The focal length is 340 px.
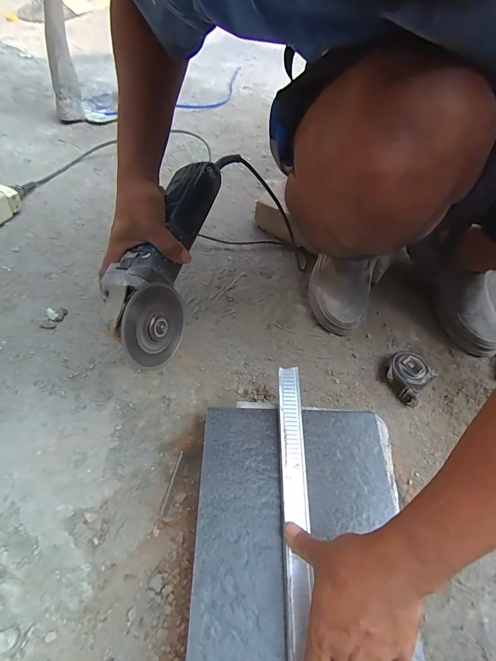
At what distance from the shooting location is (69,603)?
37.0 cm

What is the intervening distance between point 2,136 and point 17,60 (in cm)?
48.7

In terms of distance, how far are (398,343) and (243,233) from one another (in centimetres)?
40.9

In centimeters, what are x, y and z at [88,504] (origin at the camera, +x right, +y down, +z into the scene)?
(-19.9, 21.6, 42.5)

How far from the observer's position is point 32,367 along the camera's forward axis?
531 mm

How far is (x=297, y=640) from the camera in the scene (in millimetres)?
307

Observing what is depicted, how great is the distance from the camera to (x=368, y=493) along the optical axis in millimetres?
391

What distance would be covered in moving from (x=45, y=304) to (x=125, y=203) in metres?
0.312

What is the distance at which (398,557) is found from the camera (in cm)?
23.8

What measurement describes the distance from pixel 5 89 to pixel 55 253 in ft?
2.224

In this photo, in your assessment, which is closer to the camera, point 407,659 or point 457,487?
point 457,487

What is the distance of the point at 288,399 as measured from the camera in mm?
434

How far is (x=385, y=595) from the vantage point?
24.7cm

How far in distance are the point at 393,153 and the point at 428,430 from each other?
1.500 ft

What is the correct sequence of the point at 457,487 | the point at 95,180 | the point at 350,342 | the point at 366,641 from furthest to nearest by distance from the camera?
the point at 95,180, the point at 350,342, the point at 366,641, the point at 457,487

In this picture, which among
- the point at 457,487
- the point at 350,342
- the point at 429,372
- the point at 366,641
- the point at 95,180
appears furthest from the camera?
the point at 95,180

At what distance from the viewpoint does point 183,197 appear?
0.432 metres

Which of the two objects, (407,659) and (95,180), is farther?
(95,180)

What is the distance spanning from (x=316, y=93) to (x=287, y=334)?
0.402m

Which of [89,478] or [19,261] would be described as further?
[19,261]

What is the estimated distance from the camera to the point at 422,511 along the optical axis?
0.796ft

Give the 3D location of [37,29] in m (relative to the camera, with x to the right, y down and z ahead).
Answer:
(-0.887, -1.273, 1.444)

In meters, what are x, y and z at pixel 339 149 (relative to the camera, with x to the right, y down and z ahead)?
(0.060, -0.119, 0.225)
